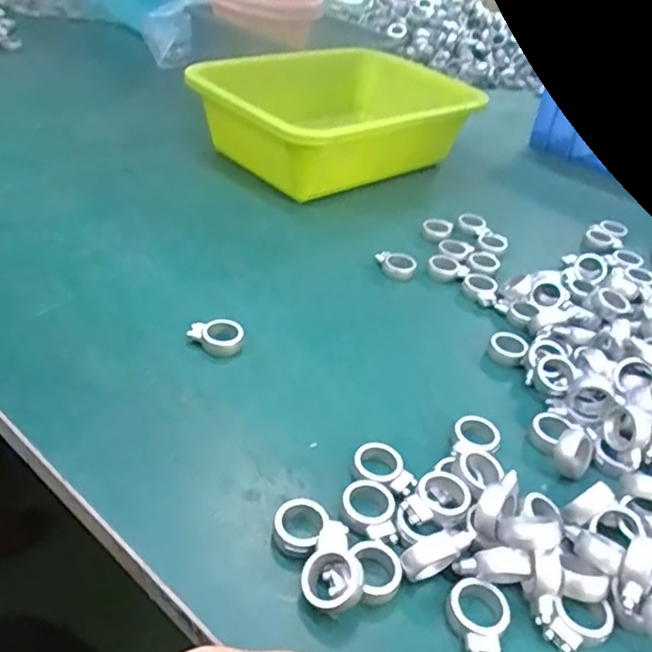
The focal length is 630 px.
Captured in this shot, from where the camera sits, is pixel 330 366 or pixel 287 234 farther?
pixel 287 234

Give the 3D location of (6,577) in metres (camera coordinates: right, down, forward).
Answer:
(-0.510, 0.402, 1.010)

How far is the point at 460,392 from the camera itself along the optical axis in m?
0.401

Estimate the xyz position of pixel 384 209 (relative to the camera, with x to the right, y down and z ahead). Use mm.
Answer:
(55, -109, 595)

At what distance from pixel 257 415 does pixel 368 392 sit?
0.229 ft

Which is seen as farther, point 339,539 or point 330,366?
point 330,366

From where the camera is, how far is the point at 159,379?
0.373 meters

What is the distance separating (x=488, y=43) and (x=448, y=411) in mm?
793

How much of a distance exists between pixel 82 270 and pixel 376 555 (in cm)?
29.7

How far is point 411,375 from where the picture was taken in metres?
0.409

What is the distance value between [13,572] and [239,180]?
0.795m

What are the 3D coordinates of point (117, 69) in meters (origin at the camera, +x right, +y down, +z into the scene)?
(-0.289, -0.355, 0.876)

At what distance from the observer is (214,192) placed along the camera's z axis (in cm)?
57.3

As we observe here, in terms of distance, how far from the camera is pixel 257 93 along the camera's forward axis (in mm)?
688

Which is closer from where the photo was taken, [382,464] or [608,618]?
[608,618]

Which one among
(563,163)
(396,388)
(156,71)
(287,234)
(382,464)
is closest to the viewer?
(382,464)

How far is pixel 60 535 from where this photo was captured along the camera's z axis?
105.7 centimetres

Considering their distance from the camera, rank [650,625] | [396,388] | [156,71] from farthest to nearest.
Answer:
[156,71]
[396,388]
[650,625]

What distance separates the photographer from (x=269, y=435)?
1.149 ft

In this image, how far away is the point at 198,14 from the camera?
0.866m

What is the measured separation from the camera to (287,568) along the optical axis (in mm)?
286

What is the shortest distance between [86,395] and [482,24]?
899mm

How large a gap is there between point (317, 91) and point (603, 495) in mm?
579
